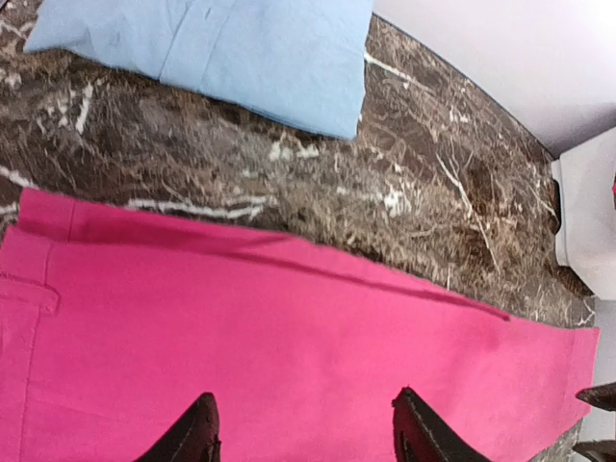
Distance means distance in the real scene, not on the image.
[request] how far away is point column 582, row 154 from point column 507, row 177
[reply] 0.229 m
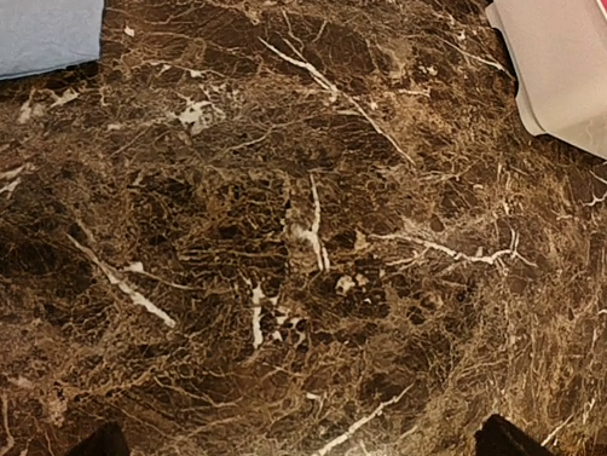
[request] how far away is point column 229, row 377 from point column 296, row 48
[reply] 0.262 m
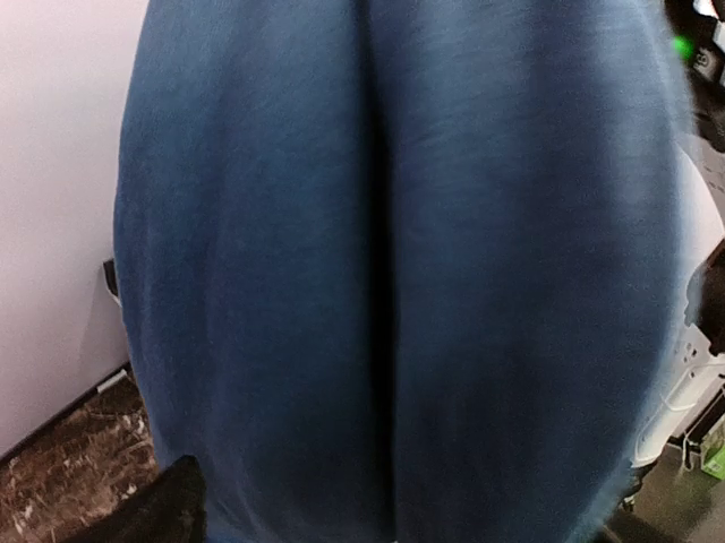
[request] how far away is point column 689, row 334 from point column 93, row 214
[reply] 0.733 m
